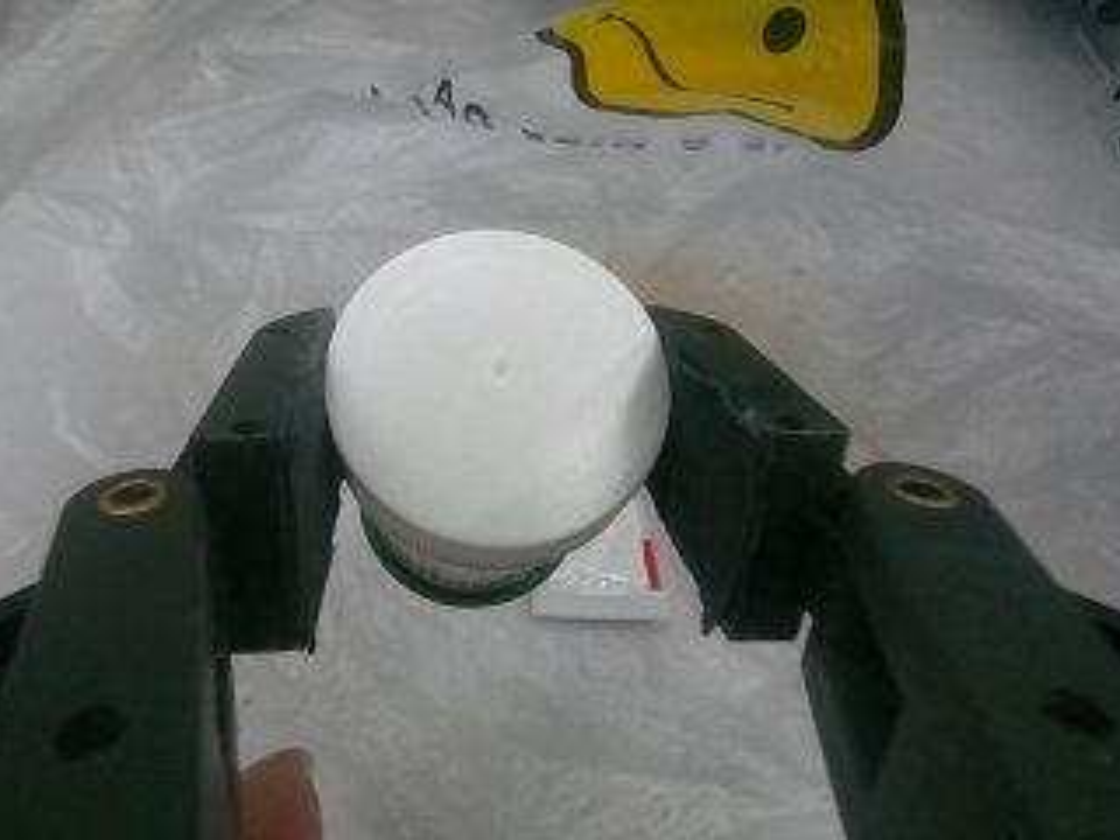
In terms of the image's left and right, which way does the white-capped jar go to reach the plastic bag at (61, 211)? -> Left.
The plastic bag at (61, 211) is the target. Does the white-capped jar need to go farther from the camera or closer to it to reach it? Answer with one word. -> Farther.
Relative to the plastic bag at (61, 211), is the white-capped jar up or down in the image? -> Down.
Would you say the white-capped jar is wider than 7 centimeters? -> No.
